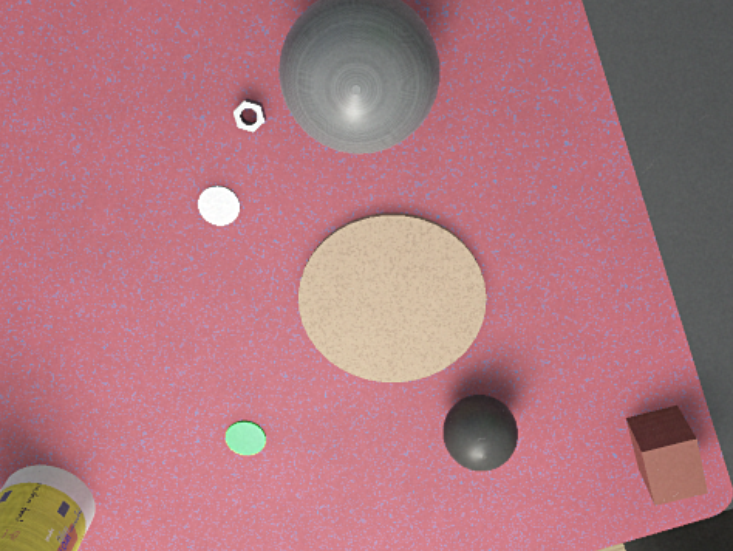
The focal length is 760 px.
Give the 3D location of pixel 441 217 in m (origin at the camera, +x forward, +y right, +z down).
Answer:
(0.378, 0.037, -0.029)

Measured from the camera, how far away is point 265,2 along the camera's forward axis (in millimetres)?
337

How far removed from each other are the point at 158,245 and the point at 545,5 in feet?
0.719

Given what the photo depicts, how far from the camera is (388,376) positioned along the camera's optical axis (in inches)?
16.30

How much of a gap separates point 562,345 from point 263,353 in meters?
0.160

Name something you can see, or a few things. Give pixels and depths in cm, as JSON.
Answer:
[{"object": "nut", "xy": [243, 121], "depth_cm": 35.6}, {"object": "ball", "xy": [359, 70], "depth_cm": 28.3}, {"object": "block", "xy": [667, 455], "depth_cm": 39.9}, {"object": "coaster", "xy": [392, 297], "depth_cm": 39.3}, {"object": "coin", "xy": [218, 205], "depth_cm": 37.7}]

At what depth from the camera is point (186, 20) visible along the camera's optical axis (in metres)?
0.341

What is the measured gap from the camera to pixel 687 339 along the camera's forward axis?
0.403 meters

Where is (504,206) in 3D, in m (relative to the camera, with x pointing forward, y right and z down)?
(0.374, 0.068, -0.034)

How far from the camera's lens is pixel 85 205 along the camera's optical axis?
15.01 inches

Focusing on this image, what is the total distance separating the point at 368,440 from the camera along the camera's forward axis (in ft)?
1.436

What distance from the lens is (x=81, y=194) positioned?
379 millimetres

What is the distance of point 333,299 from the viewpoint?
1.296 ft

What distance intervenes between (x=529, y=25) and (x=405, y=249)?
12.1 centimetres
